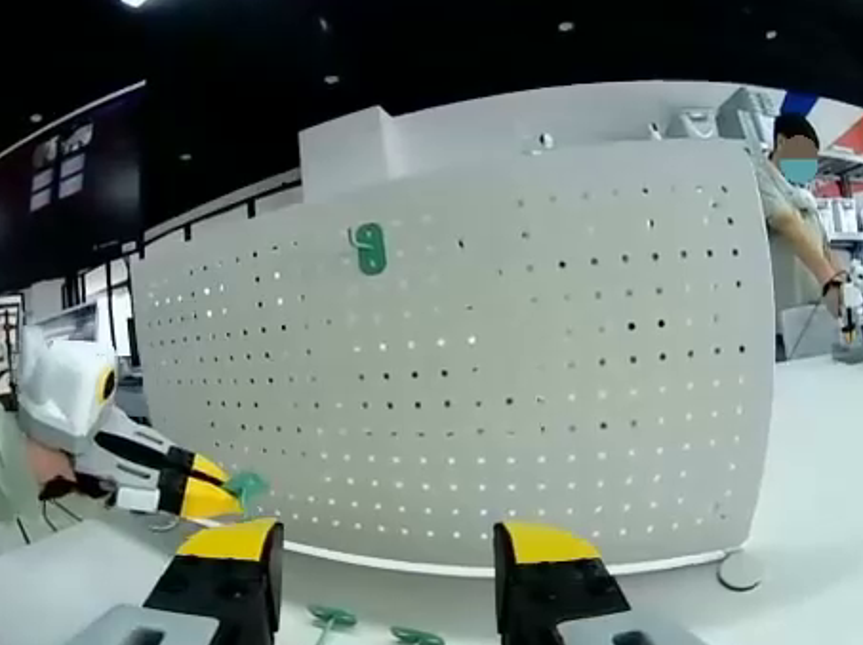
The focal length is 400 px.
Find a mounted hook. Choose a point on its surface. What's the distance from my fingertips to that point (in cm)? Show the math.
Where the fingertips would meet: at (412, 501), depth ≈ 12.8 cm
Mounted hook: at (368, 252), depth ≈ 33.9 cm
Ahead = object depth - fingertip depth = 33.9 - 12.8 = 21.1 cm
Right of the fingertips ≈ -2.0 cm
Down from the fingertips ≈ -12.8 cm
Distance = √(ahead² + right² + down²) = √(21.1² + (-2.0)² + (-12.8)²) = 24.8 cm
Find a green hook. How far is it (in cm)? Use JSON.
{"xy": [246, 484], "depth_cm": 27.9}
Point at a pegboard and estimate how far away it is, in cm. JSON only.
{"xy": [511, 383], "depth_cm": 30.5}
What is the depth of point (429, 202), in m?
0.314
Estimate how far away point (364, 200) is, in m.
0.335
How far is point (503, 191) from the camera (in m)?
0.290
